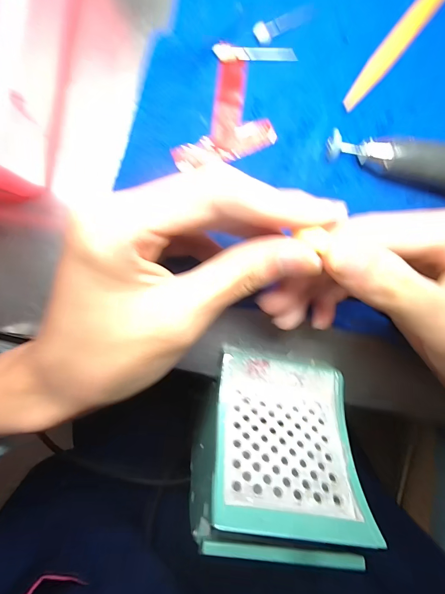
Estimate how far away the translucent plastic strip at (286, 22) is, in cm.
18.3
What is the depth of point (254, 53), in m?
0.180
